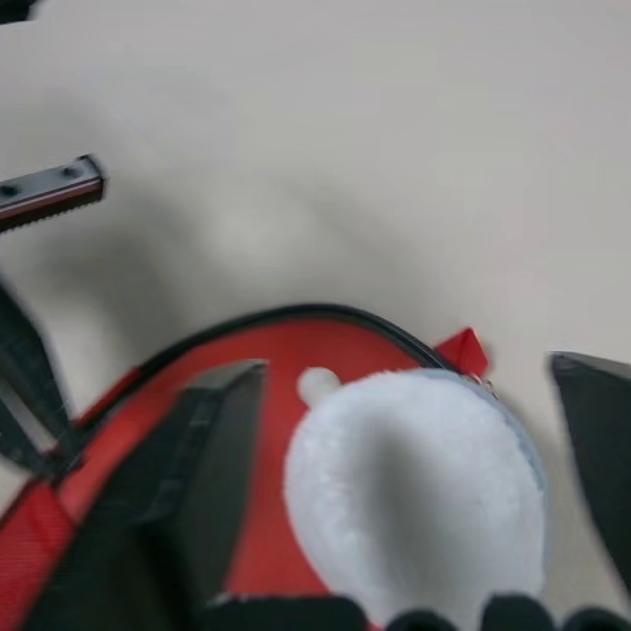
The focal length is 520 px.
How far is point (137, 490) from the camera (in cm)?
6.3
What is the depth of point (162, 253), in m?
0.281
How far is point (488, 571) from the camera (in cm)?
11.2
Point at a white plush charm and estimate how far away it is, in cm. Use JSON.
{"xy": [416, 483], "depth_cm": 11.5}
